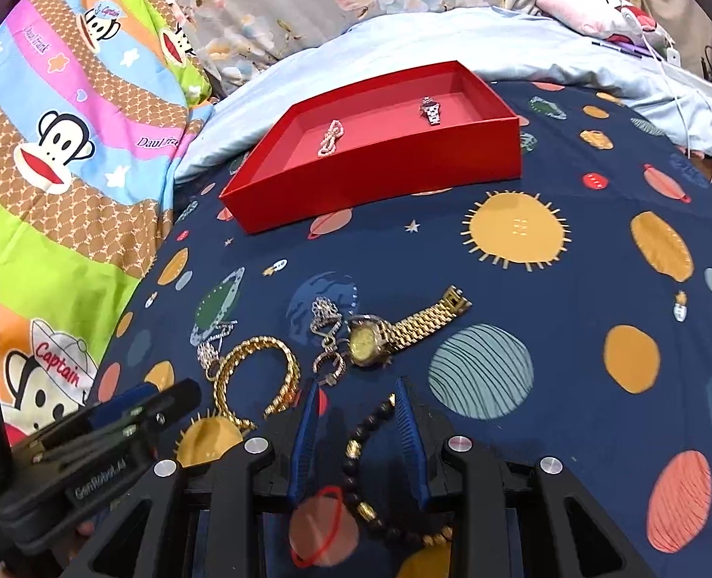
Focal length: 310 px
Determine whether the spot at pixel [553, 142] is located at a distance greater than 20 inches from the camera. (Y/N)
N
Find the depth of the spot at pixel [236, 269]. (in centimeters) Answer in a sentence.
The z-distance from the camera to the spot at pixel [236, 269] is 24.9 centimeters.
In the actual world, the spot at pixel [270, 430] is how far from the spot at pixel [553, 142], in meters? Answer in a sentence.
Measured point to point, the spot at pixel [270, 430] and the spot at pixel [553, 142] are 0.300 meters apart.
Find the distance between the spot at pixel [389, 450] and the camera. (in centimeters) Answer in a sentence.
The spot at pixel [389, 450] has a depth from the camera of 12.2 centimeters.
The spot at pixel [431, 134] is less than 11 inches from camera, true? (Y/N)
Y
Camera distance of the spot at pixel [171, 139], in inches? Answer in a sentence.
The estimated depth of the spot at pixel [171, 139] from the camera is 21.1 inches.
